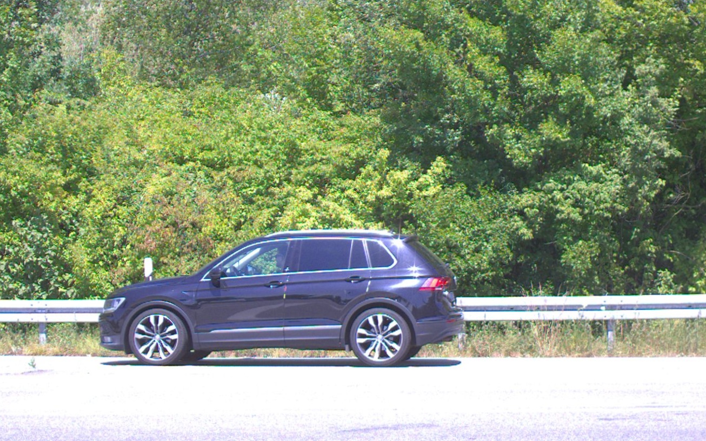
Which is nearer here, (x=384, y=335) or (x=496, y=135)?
(x=384, y=335)

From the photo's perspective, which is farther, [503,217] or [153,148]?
[153,148]

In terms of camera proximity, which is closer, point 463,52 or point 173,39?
point 463,52

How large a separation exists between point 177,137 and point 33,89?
2491 mm

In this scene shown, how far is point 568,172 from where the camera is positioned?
28.1m

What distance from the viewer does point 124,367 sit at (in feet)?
69.9

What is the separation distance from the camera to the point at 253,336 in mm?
22295

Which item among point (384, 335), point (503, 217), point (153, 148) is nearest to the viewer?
point (384, 335)

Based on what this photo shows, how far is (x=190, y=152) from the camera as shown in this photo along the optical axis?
103ft

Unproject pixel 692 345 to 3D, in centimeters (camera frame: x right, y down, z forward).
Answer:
(450, 164, 2459)

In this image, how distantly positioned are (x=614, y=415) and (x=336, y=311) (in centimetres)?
770

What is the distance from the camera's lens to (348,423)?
1373cm

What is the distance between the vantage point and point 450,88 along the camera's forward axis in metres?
27.2

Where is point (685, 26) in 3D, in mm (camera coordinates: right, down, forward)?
(4756, -2750, 26458)

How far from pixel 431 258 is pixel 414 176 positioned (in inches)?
188

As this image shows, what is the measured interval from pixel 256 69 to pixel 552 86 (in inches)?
497

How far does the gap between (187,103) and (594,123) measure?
1169 cm

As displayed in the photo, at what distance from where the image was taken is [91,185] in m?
29.6

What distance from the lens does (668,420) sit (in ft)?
46.0

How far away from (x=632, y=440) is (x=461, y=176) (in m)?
14.6

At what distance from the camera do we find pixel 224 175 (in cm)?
3015

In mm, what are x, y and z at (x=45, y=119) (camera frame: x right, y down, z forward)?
(-5034, -1643, 30231)

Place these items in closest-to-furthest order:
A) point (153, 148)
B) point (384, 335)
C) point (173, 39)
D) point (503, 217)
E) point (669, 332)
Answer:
point (384, 335) → point (669, 332) → point (503, 217) → point (153, 148) → point (173, 39)
